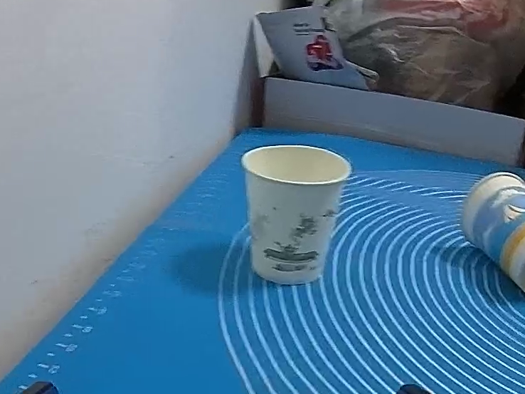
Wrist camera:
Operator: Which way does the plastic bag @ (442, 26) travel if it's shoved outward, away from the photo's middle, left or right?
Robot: right
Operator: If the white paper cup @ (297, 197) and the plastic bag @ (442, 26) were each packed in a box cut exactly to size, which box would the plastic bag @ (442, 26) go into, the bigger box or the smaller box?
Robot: the bigger box
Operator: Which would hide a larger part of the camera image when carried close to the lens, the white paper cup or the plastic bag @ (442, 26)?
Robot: the plastic bag
